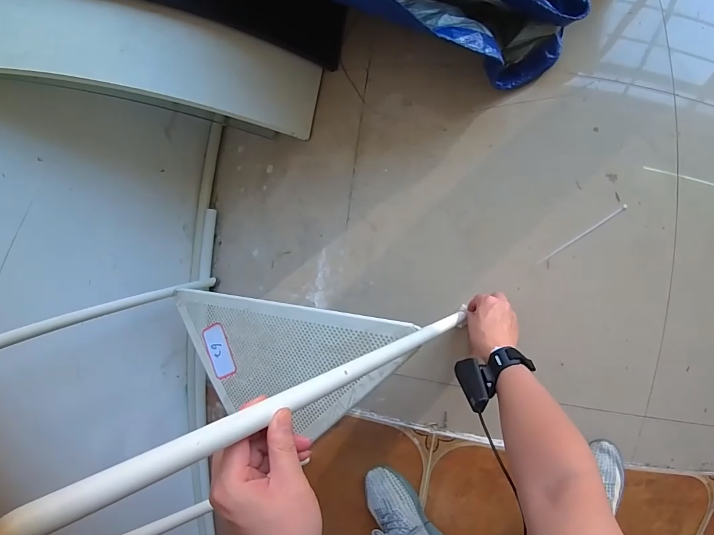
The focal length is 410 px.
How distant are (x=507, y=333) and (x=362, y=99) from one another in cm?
53.2

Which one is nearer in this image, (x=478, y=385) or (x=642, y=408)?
(x=478, y=385)

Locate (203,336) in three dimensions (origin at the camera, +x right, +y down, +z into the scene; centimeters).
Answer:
(-29.1, 12.1, 71.9)

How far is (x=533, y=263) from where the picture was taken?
2.091ft

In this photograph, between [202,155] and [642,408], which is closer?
[642,408]

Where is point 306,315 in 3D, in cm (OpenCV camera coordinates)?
(-7.9, 7.4, 63.0)

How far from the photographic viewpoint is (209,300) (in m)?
0.711

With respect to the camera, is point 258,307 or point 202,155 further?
point 202,155

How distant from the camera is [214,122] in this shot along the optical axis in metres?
0.894

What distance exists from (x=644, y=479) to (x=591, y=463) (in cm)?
42.9

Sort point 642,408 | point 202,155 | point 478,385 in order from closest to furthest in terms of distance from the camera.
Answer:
point 478,385 → point 642,408 → point 202,155

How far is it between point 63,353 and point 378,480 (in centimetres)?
72.6

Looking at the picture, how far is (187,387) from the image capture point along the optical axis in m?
0.898

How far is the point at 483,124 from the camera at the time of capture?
2.201ft

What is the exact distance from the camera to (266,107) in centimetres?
71.9

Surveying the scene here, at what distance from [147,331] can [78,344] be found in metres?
0.170

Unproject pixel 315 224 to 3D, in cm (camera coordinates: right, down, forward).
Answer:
(-8.2, -8.6, 80.3)

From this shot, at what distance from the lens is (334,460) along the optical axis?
2.486 ft

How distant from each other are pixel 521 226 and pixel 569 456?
425 millimetres

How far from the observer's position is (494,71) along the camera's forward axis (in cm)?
60.0

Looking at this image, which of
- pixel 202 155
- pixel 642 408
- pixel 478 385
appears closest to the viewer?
pixel 478 385

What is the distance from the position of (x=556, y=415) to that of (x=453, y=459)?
1.163 ft

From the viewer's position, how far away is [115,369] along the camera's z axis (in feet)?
2.576
